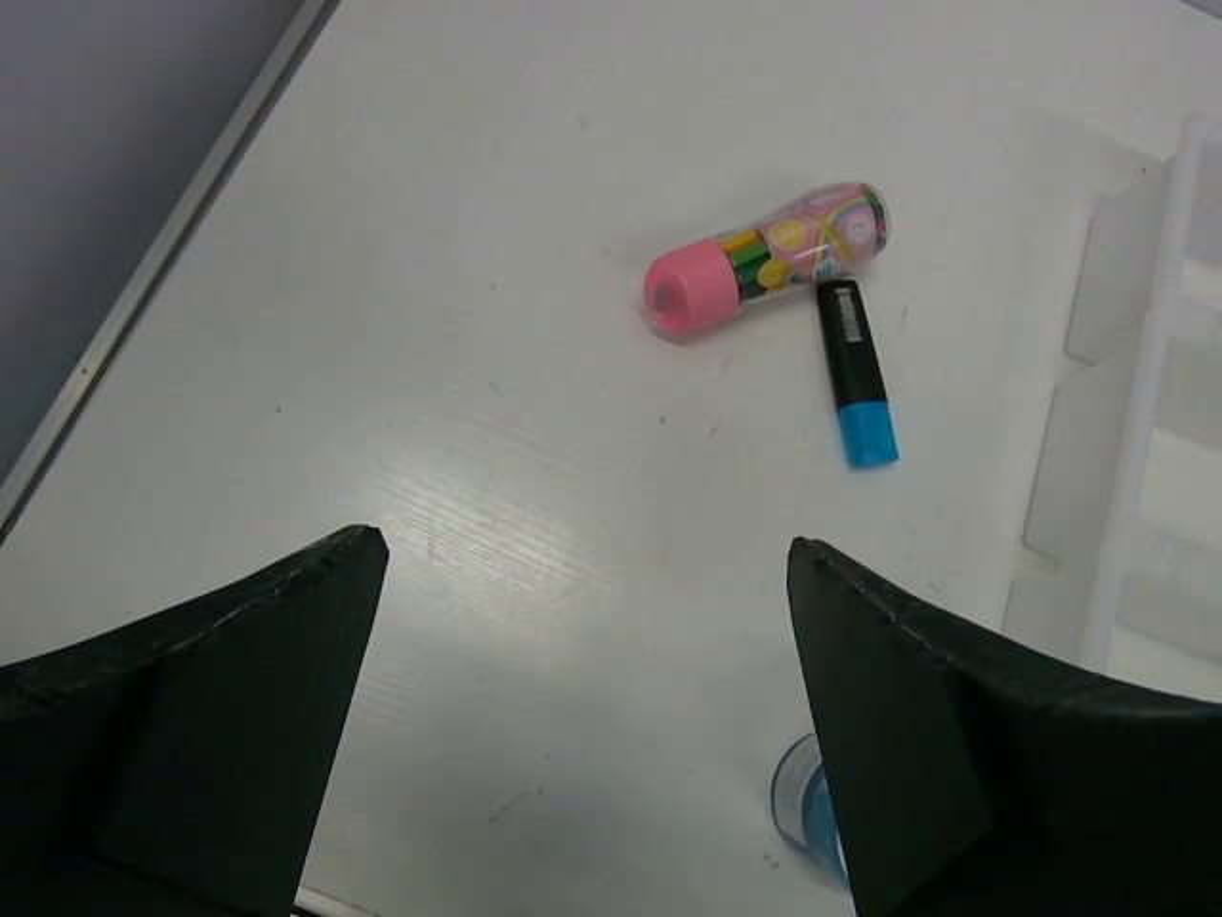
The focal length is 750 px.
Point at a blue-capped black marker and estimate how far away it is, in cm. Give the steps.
Position in the image: (860, 390)
Endpoints: (836, 281), (874, 464)
Span in the image = sqrt((874 - 836)^2 + (464 - 281)^2) = 187 px
Physical span ≈ 10.3 cm
Distance from the camera = focal length * physical span / span in the image = 750 * 10.3 / 187 = 41.3 cm
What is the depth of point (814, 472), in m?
0.40
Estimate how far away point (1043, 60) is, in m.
0.48
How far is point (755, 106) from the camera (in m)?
0.44
